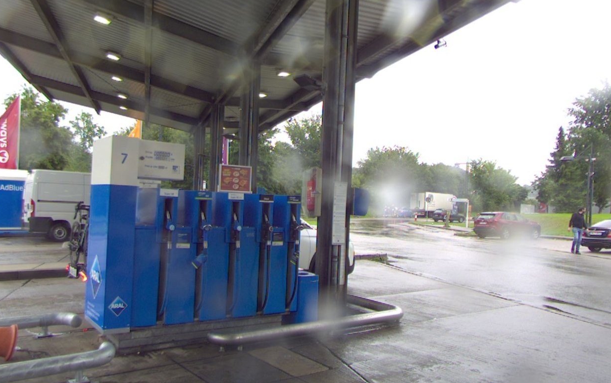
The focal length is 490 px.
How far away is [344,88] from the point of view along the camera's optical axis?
6.70m

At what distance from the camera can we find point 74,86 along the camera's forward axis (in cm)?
1957

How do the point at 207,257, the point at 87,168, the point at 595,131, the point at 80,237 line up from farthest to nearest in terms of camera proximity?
the point at 595,131, the point at 207,257, the point at 87,168, the point at 80,237

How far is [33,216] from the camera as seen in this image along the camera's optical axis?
15.7 metres

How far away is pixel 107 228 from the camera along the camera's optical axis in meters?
4.38

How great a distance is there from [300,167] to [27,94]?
42706 mm

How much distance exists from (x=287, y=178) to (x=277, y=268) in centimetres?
5484

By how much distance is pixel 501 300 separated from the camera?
26.0ft

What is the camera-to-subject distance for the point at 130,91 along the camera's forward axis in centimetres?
1972

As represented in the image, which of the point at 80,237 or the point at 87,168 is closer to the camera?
the point at 80,237

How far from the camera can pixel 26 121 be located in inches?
1486

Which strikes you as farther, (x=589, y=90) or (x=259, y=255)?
(x=589, y=90)

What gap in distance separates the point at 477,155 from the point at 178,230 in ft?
265

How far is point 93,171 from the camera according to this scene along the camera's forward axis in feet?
14.9

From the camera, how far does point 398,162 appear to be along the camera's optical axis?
7758 cm

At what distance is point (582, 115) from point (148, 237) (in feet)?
196

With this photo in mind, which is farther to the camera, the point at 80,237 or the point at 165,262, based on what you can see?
the point at 165,262

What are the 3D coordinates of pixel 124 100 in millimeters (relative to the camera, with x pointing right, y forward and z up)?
(-8059, 20954, 3859)

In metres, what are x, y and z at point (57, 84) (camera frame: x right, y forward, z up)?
(-10.23, 19.17, 4.26)

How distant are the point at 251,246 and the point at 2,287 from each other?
486 centimetres

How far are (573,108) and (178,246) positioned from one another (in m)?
59.3

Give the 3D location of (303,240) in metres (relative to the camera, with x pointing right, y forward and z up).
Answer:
(-0.05, 8.33, -0.80)

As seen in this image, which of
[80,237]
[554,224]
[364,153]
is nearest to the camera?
[80,237]
